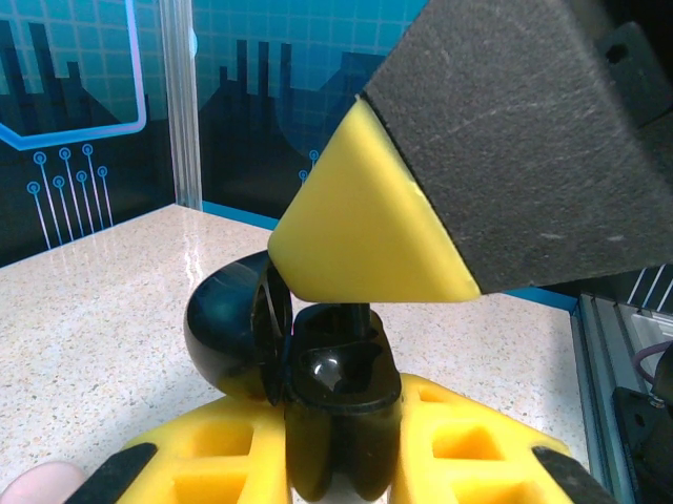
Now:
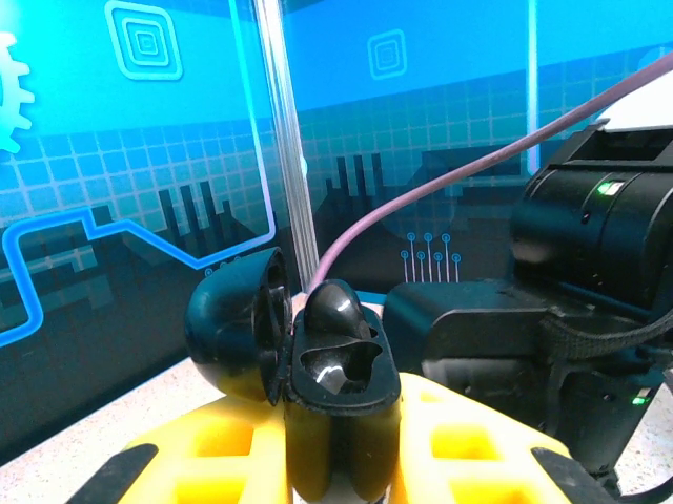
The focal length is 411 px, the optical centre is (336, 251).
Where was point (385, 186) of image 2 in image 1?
[292, 88]
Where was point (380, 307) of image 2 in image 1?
[267, 231]
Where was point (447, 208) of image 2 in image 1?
hidden
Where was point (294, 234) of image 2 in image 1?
[172, 131]
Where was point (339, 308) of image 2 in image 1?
moved
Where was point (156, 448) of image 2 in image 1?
on the gripper
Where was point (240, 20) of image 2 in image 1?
out of view
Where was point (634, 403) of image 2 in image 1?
moved
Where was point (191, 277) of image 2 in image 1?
[12, 159]
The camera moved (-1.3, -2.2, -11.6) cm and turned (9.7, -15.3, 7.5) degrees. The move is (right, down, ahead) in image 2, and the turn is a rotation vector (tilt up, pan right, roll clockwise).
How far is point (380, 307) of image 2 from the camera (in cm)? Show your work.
Match in image 1: (267, 231)
Lens distortion: small
With the camera's turn undone = (267, 231) rotated by (-9.7, 15.3, -7.5) degrees = (380, 303)
Disparity in y = 303 - 307 = -4 px, too small to triangulate
Depth ≈ 83.0 cm
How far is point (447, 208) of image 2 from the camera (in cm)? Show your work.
Match in image 1: hidden, so can't triangulate
Depth ≈ 76.5 cm
